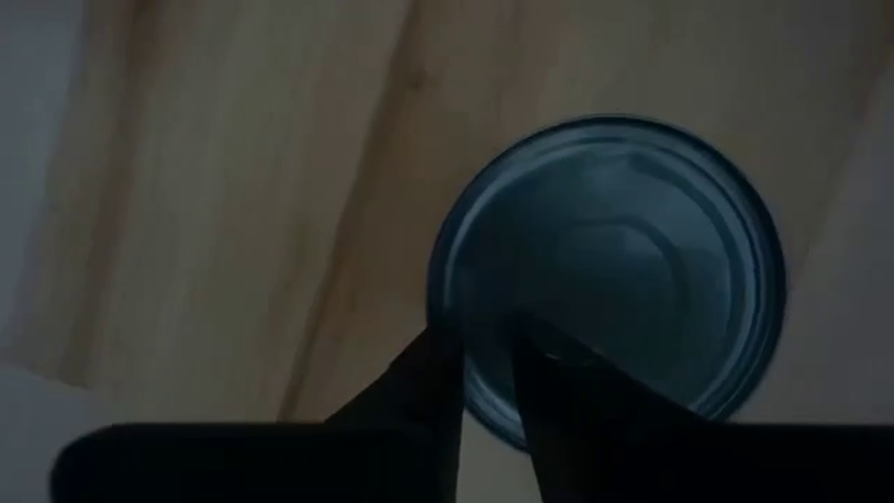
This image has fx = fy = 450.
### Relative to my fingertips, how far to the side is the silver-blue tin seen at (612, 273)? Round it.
Roughly 3 cm to the right.

